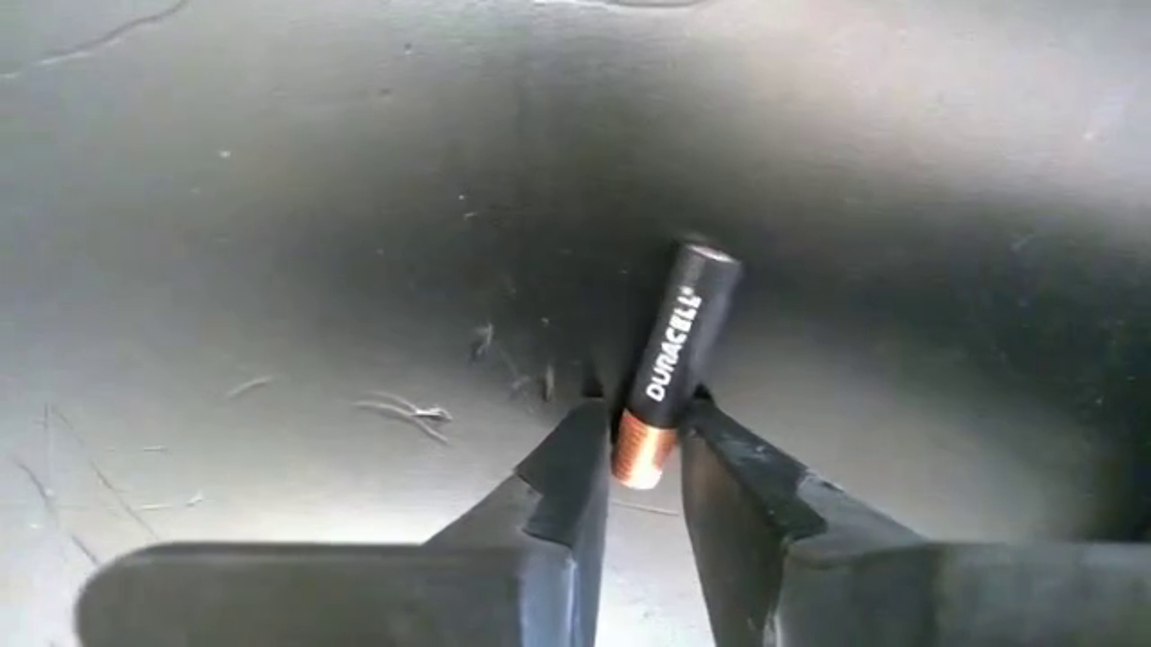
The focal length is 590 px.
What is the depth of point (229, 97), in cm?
8.2
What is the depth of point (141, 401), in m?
0.099
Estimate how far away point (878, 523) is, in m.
0.062
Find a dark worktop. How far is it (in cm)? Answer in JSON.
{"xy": [270, 214], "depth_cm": 8.9}
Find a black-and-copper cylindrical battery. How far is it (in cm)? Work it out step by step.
Location: (669, 360)
Edge pixels: (631, 485), (713, 248)
Size in the image = sqrt((713 - 631)^2 + (485 - 248)^2) = 251 px
Physical size ≈ 4.4 cm
Distance = focal length * physical size / size in the image = 590 * 4.4 / 251 = 10.3 cm
